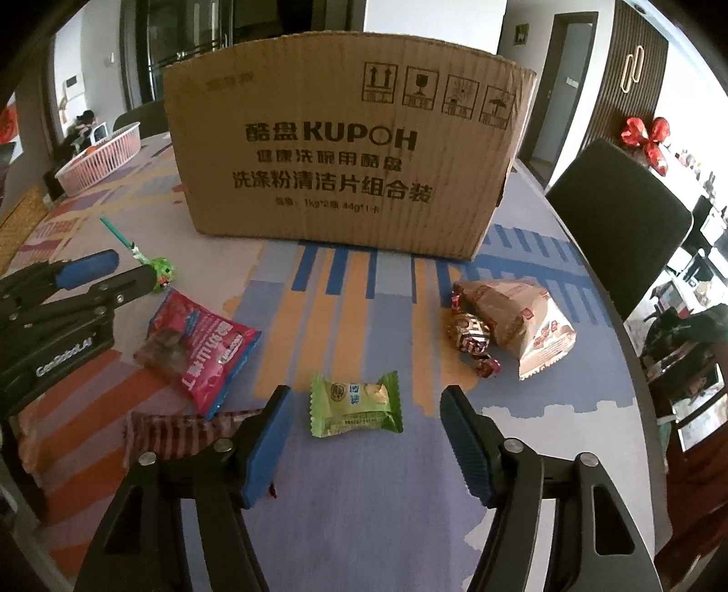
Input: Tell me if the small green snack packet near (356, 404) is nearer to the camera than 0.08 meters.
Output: No
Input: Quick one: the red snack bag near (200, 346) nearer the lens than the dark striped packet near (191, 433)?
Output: No
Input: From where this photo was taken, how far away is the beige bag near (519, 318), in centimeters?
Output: 13.4 centimeters
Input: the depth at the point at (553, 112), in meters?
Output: 1.988 meters
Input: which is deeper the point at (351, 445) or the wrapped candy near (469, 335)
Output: The wrapped candy near (469, 335)
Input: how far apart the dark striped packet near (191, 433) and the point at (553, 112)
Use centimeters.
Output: 367.3 centimeters
